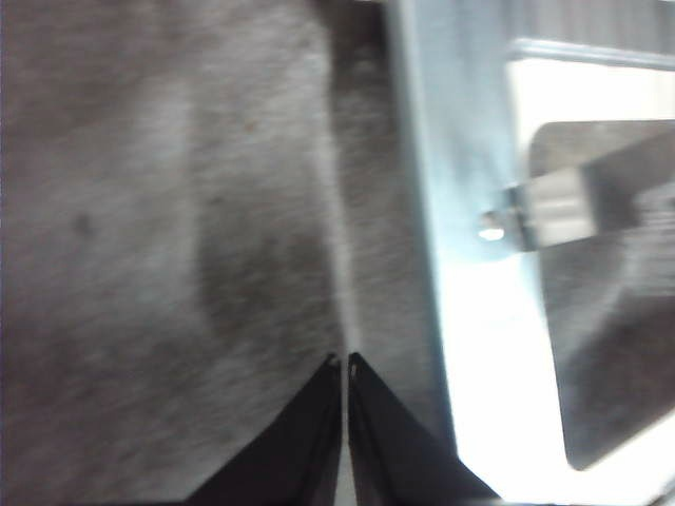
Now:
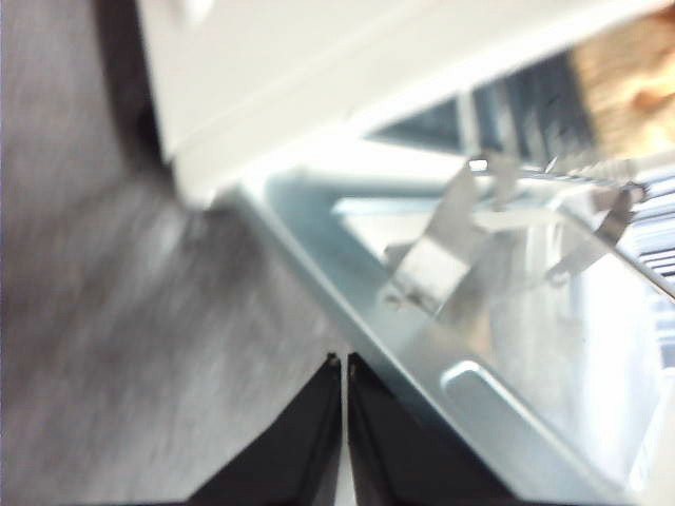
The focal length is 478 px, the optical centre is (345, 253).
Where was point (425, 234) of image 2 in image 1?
moved
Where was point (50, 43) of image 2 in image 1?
out of view
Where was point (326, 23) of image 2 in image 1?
out of view
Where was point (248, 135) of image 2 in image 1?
out of view
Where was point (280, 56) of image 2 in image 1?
out of view
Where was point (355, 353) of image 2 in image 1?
on the gripper
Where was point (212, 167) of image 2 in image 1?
out of view
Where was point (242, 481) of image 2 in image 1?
on the gripper
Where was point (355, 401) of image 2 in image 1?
on the gripper
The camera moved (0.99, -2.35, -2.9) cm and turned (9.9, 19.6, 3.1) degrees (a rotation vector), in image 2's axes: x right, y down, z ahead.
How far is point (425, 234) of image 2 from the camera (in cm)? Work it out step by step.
Match in image 1: it moved, so can't triangulate
Depth by eye ≈ 13.5 cm
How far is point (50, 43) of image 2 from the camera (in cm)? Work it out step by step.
Match in image 1: out of view, so can't triangulate
Depth by eye ≈ 14.6 cm
